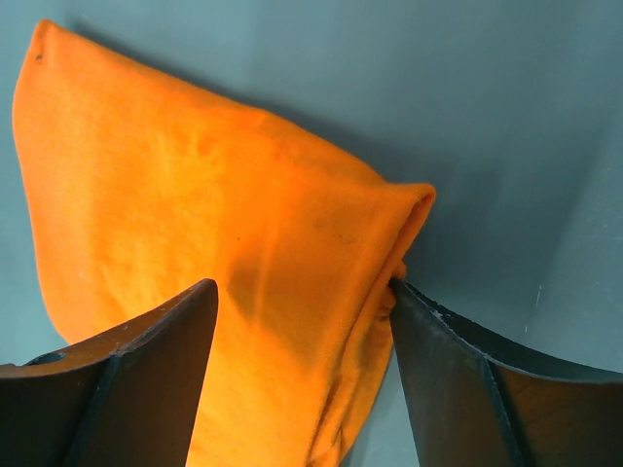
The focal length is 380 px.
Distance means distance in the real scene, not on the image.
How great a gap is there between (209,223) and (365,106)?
7.7cm

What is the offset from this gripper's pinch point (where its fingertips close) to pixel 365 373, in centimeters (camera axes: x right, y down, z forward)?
(2.5, 3.5, 0.4)

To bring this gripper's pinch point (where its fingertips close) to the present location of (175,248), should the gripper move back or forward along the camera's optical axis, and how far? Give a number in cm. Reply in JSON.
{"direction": "forward", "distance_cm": 2.2}

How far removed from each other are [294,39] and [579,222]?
0.386ft

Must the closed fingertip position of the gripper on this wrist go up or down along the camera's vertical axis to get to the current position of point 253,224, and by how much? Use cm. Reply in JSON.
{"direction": "up", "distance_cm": 2.5}

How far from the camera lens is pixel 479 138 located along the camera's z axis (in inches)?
4.88

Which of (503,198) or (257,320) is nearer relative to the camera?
(503,198)

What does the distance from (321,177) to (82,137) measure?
130 millimetres

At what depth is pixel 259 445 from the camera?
0.17 meters

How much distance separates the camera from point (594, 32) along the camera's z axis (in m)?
0.10

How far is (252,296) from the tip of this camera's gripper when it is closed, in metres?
0.02

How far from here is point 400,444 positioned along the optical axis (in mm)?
175

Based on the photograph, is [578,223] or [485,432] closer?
[485,432]

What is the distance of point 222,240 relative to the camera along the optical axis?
15.6 cm

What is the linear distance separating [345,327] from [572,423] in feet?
0.27

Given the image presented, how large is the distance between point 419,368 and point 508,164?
70mm

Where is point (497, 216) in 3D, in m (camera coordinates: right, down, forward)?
(0.063, -0.007, 0.128)

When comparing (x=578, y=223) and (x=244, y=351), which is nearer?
(x=578, y=223)

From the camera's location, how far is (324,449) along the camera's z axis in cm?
16.3

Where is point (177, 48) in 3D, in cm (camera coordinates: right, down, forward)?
(-6.1, -8.6, 17.3)

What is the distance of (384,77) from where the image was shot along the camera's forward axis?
0.13 metres

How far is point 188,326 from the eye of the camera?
0.11m

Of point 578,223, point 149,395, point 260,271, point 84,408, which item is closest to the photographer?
point 84,408

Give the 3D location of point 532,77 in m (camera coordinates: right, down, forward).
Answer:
(0.066, -0.048, 0.112)

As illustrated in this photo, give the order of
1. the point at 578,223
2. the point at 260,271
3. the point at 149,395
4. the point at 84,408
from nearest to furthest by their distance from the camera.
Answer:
the point at 84,408 < the point at 149,395 < the point at 578,223 < the point at 260,271

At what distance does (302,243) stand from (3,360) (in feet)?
1.42

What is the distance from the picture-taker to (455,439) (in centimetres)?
8.3
